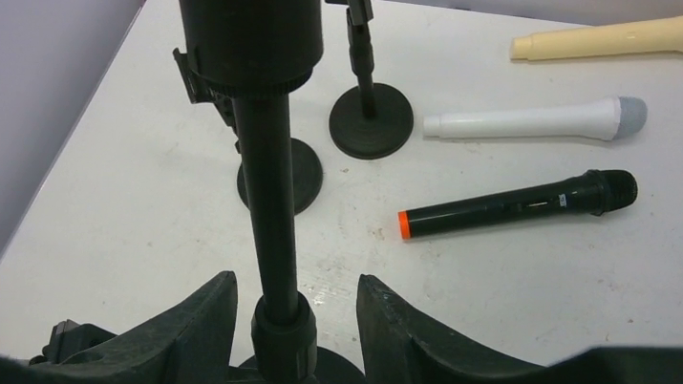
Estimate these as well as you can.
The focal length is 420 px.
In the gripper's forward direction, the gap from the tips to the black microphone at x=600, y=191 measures 21.7 centimeters.
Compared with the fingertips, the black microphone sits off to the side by 30.8 centimeters right.
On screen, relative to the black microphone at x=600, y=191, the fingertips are lower.
